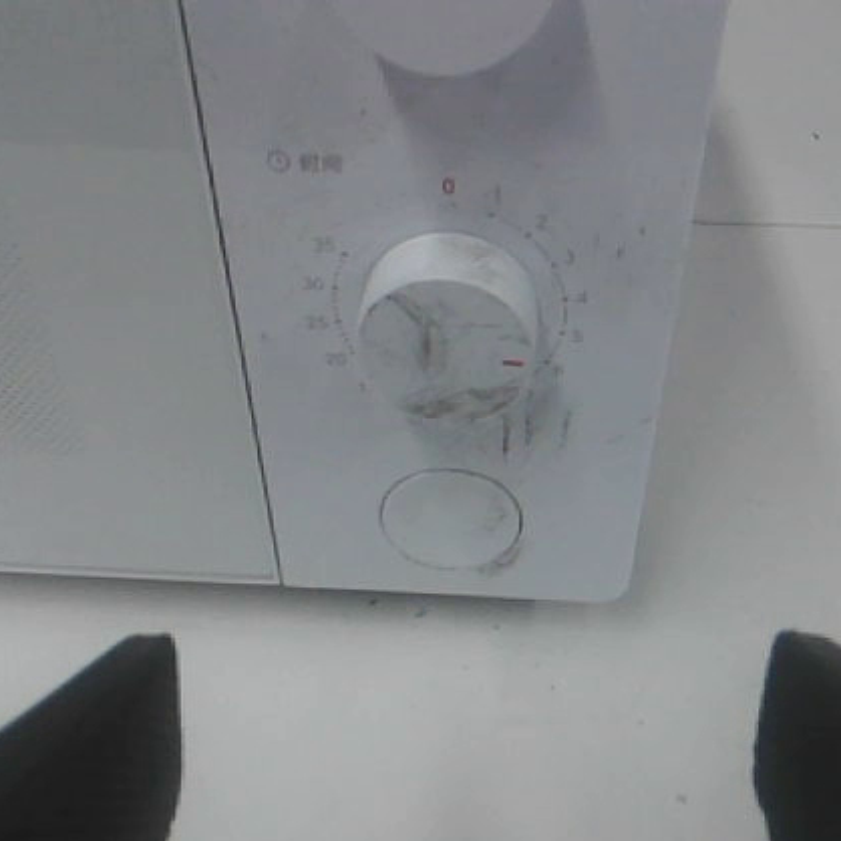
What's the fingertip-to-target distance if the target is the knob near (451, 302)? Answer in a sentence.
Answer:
Measured at the fingertips, my distance to the knob near (451, 302) is 9.2 centimetres.
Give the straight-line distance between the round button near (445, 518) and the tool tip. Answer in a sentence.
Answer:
The straight-line distance between the gripper tips and the round button near (445, 518) is 13.3 centimetres.
